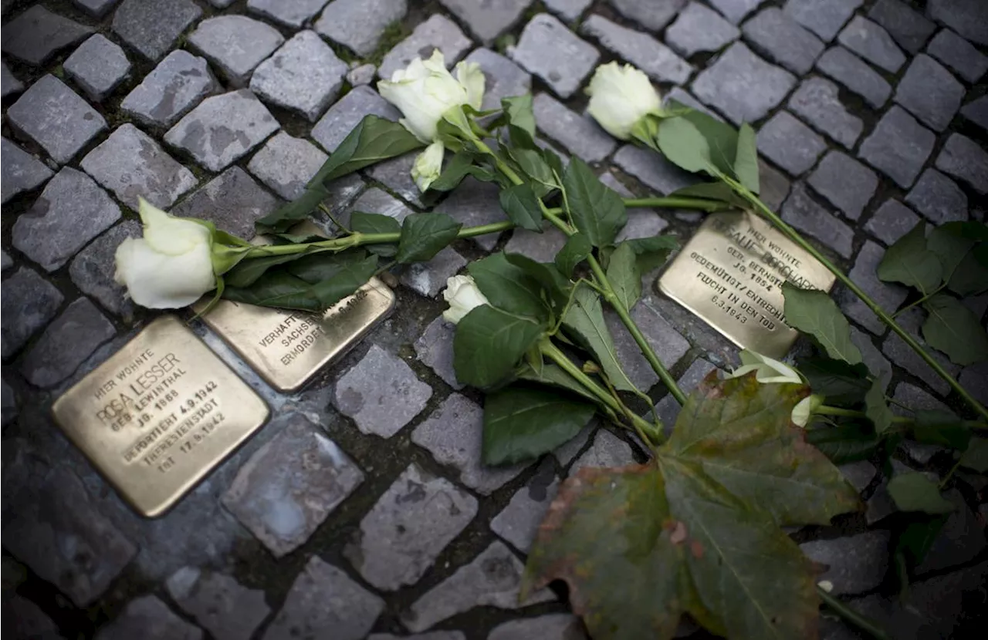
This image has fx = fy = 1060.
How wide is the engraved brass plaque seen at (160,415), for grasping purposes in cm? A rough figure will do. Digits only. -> 9
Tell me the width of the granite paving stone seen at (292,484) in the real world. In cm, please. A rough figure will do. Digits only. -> 7
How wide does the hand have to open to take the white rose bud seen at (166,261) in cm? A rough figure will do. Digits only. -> 5
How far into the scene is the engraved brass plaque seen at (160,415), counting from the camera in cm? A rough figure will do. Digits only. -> 57
